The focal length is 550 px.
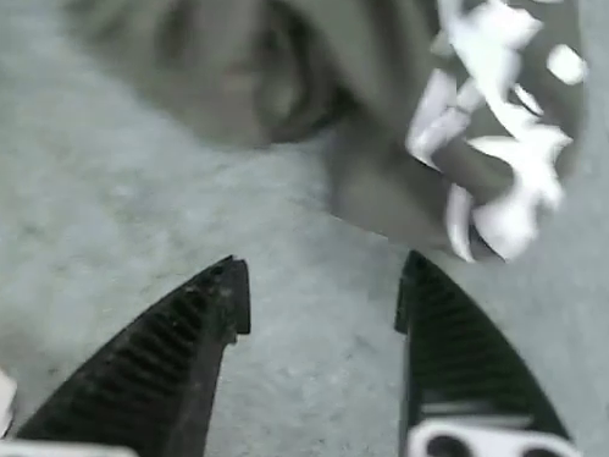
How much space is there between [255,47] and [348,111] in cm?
5.4

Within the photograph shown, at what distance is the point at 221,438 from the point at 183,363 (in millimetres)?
234

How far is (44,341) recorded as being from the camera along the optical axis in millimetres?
265

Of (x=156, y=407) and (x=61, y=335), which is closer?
(x=156, y=407)

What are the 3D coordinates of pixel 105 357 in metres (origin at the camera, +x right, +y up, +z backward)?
(-0.035, -0.022, -0.097)

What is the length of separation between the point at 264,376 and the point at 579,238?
0.20m

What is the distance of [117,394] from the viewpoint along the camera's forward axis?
90 mm

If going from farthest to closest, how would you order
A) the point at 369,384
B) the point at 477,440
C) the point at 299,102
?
the point at 369,384 > the point at 299,102 > the point at 477,440

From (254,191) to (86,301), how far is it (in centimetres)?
9.6

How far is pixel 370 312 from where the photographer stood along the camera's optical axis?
31.0 centimetres

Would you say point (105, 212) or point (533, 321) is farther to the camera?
point (533, 321)

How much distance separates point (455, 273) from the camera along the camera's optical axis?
1.034 feet

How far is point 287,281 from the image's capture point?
0.950 ft

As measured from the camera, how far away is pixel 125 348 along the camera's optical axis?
10.0 cm

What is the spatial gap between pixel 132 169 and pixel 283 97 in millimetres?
77

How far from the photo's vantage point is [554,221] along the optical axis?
321 mm

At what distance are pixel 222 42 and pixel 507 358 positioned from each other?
0.19m

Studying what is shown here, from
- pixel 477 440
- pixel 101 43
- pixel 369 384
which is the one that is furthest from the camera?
pixel 369 384

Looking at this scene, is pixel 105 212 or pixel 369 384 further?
pixel 369 384

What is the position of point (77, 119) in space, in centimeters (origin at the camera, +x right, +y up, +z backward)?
(-9.9, 4.8, -23.7)

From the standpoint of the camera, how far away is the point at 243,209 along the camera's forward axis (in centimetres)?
27.0

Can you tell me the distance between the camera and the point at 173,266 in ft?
0.89

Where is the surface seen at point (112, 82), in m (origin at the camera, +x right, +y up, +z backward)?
(-0.083, 0.063, -0.235)
